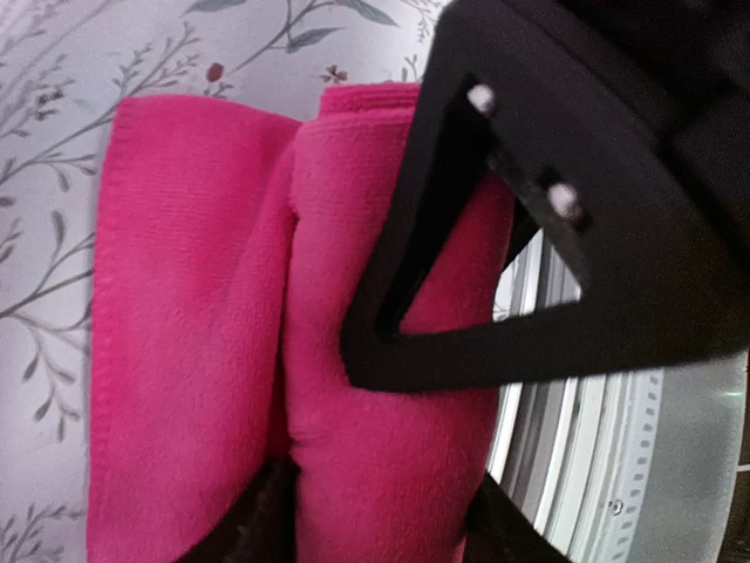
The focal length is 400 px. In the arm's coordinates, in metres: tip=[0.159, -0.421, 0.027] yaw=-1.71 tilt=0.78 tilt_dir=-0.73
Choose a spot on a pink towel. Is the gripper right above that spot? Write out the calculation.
Pink towel: pixel (243, 214)
Spot straight below the gripper: (372, 478)
Offset right in the image ≈ -0.033 m
Offset up in the image ≈ 0.067 m
Image right, in the arm's axes = (cos(yaw), sin(yaw)) = (cos(-1.71), sin(-1.71)) = (-0.139, -0.990)
Image up, in the arm's axes = (-sin(yaw), cos(yaw)) = (0.990, -0.139)
Move = offset right × image right + offset up × image up = -0.033 × (-0.139, -0.990) + 0.067 × (0.990, -0.139) = (0.071, 0.023) m
Goal = tip + move = (0.159, -0.421) + (0.071, 0.023) = (0.230, -0.398) m
Distance to move = √(0.071² + 0.023²) = 0.075 m
Lined up (within 0.02 m)? 0.075 ≥ 0.02, so no
